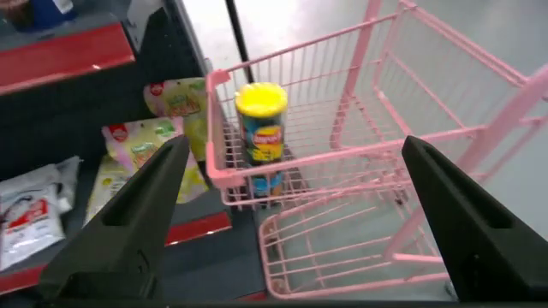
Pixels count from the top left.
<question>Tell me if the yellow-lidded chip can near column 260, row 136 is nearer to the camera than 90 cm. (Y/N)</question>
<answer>Y</answer>
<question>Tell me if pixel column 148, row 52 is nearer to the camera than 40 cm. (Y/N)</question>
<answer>N</answer>
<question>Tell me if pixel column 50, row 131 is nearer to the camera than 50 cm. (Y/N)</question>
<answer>N</answer>
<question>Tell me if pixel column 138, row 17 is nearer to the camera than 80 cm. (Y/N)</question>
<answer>Y</answer>
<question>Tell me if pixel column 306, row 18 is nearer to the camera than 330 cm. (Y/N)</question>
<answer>Y</answer>
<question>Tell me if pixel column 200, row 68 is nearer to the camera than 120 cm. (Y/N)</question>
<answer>Y</answer>
